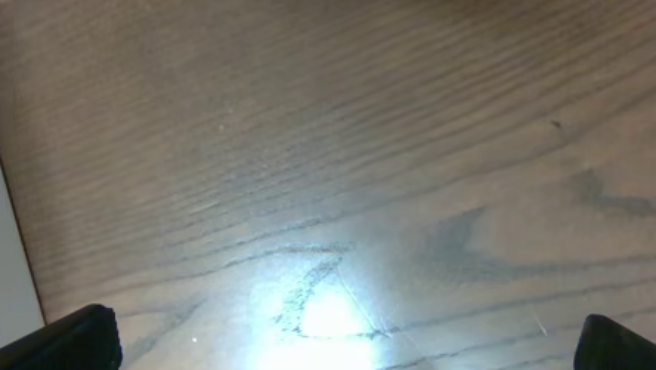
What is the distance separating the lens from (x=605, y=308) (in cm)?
24.8

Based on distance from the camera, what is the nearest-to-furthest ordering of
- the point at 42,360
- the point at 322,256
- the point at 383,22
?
the point at 42,360 < the point at 383,22 < the point at 322,256

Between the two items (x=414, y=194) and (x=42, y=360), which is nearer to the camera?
(x=42, y=360)

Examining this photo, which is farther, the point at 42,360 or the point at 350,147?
the point at 350,147

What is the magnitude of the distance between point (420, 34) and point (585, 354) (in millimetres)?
174

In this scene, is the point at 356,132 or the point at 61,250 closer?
the point at 356,132

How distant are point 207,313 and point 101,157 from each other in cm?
10.0

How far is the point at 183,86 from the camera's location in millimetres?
243

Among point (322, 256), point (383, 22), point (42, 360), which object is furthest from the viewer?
point (322, 256)

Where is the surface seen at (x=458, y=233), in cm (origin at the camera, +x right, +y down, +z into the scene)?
(6.8, 2.5, 24.7)

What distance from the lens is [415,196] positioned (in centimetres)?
24.5

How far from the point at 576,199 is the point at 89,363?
0.228 meters

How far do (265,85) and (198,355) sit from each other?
0.154m

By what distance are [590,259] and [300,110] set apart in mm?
167

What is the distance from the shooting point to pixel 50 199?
0.260 meters

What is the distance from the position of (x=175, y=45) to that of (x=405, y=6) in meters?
0.115

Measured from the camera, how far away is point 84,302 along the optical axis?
27.0cm

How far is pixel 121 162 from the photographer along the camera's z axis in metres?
0.253

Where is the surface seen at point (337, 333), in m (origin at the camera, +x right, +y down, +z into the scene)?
(0.005, 0.081, 0.262)

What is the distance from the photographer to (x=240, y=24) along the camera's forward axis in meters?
0.235

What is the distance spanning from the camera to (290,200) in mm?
250

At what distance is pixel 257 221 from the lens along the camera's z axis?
9.98 inches

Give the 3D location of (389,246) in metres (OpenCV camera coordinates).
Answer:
(0.032, 0.032, 0.251)
